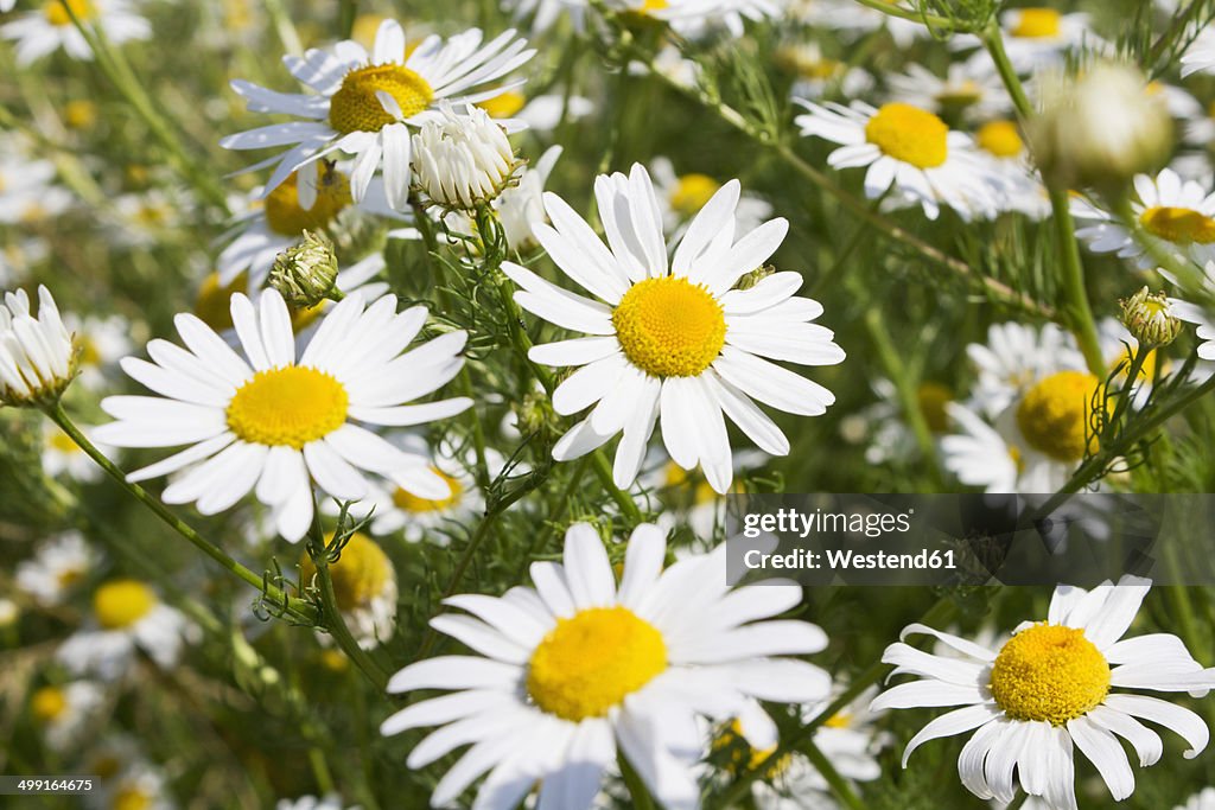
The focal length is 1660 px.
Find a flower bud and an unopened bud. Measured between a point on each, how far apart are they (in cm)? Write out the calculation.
Flower bud: at (1101, 131), depth ≈ 14.5 cm
Unopened bud: at (305, 270), depth ≈ 16.8 cm
Offset across the image ≈ 7.4 cm
Depth offset = 16.8 − 14.5 = 2.3 cm
Straight-line distance = √(offset across the image² + depth offset²) = √(7.4² + 2.3²) = 7.7 cm
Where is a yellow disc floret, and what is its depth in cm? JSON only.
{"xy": [595, 662], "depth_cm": 14.6}
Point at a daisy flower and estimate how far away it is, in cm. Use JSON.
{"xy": [287, 406], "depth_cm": 16.0}
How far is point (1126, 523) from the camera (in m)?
0.21
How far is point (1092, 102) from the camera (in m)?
0.14
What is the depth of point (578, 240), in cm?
17.2
